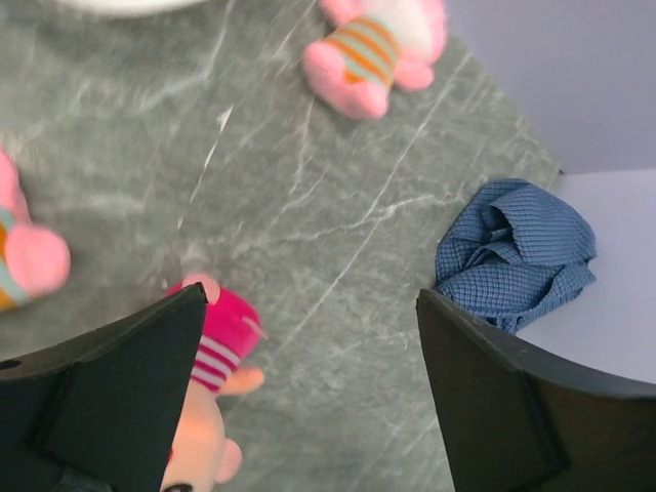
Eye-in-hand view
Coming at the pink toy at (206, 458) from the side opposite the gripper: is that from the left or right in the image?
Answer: Left.
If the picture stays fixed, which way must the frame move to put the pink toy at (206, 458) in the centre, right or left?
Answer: Left.
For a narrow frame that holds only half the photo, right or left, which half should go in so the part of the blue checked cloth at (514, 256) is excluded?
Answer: Left.
